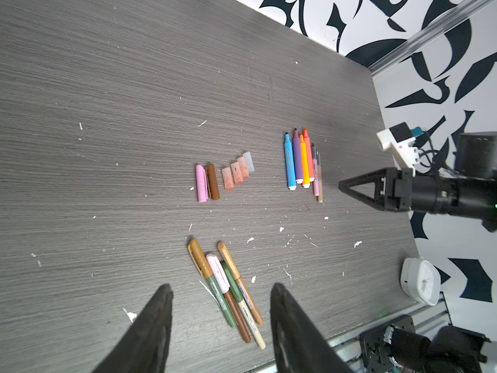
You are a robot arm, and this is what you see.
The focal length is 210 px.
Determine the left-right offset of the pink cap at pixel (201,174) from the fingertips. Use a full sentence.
The left/right displacement of the pink cap at pixel (201,174) relative to the tool tip is 2.7 centimeters left.
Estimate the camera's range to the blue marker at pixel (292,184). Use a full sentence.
The blue marker sits 43.2 centimeters from the camera.
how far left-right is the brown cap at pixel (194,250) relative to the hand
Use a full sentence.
To line the gripper up with the brown cap at pixel (194,250), it needs to move 3.5 centimeters left.
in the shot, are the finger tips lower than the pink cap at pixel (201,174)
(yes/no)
Yes.
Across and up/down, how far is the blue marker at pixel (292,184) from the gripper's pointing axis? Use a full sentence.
Aligning the claw with the blue marker at pixel (292,184) in the tool frame takes 15.4 centimeters right and 11.7 centimeters down.
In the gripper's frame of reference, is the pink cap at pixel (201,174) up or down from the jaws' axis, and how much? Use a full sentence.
In the end effector's frame, the vertical correction needed to align with the pink cap at pixel (201,174) is 6.1 centimeters down.
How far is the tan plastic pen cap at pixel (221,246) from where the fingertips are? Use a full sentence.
The distance from the fingertips to the tan plastic pen cap at pixel (221,246) is 24.2 centimeters.
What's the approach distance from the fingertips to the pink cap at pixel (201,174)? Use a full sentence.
The pink cap at pixel (201,174) lies ahead of the gripper tips, along the gripper axis, by 24.9 centimeters.
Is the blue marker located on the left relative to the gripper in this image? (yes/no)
No.
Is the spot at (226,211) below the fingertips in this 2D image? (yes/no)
No.
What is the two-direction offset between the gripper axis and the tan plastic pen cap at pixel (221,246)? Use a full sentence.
The alignment correction needed for the tan plastic pen cap at pixel (221,246) in the gripper's frame is 0.6 centimeters right and 15.2 centimeters down.
